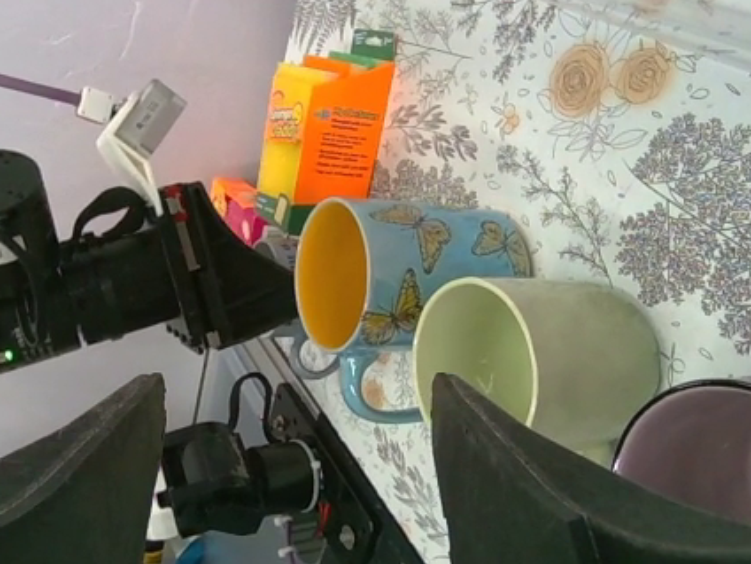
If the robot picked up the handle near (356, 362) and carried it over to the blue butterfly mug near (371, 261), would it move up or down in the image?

Up

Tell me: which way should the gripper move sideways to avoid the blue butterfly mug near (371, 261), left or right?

Left

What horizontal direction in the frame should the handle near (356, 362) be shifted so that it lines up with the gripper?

Left

